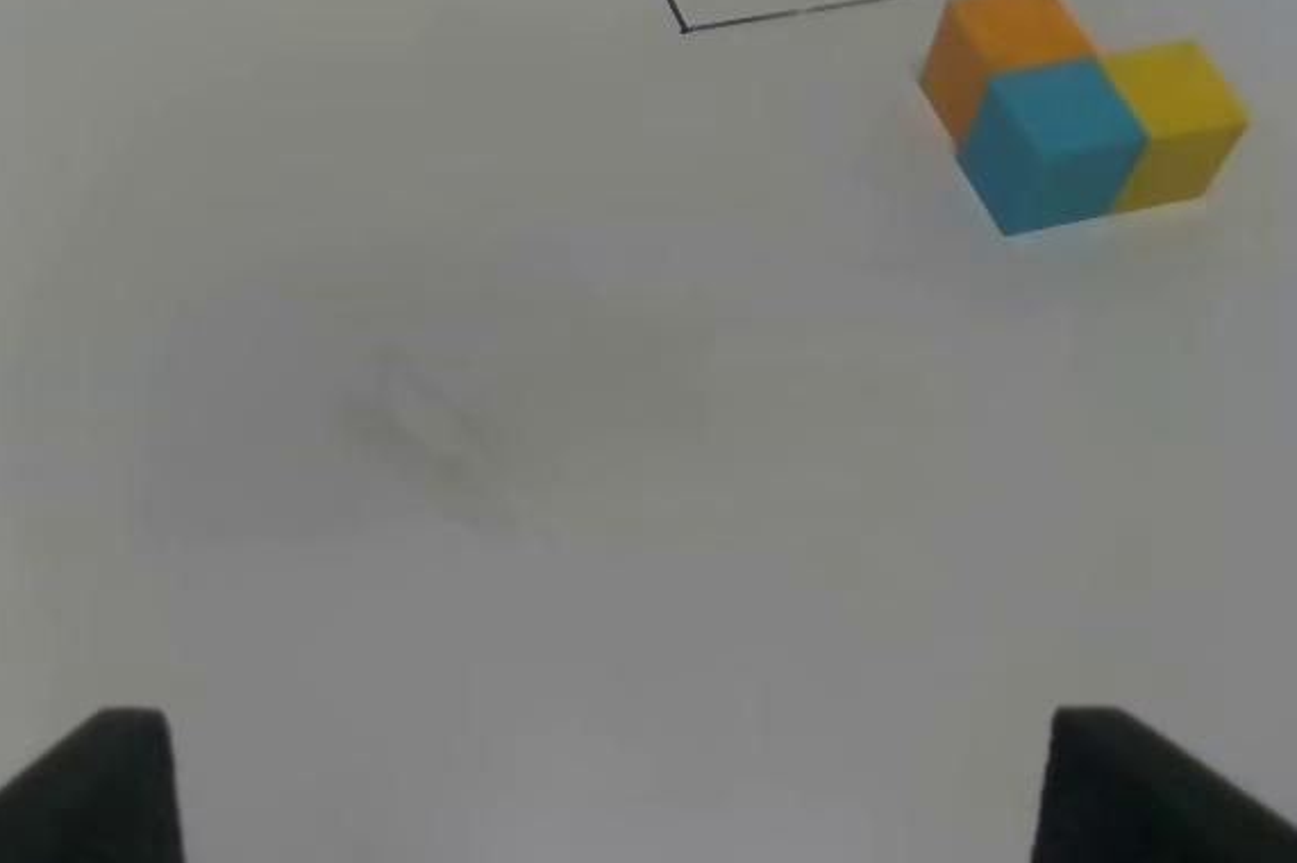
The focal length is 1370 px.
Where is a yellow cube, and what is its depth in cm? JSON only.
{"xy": [1184, 103], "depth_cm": 45.6}
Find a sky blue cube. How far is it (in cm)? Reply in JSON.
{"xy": [1052, 148], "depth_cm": 44.7}
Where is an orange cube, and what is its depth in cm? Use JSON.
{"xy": [996, 32], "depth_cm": 47.4}
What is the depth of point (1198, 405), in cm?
43.5
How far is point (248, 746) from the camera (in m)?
0.354
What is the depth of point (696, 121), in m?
0.493
